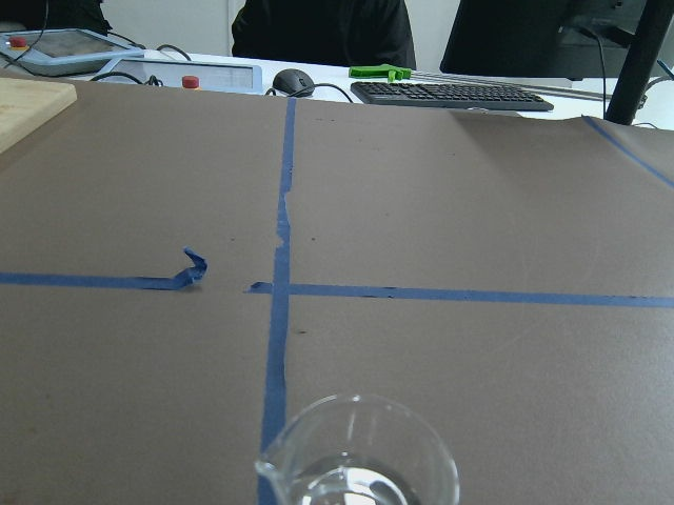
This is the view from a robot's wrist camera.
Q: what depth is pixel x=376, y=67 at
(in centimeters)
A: 120.4 cm
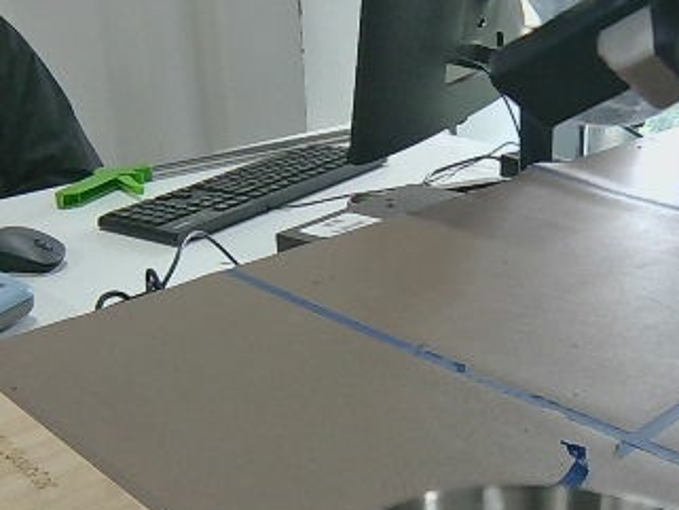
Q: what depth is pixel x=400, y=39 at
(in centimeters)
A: 99.0 cm
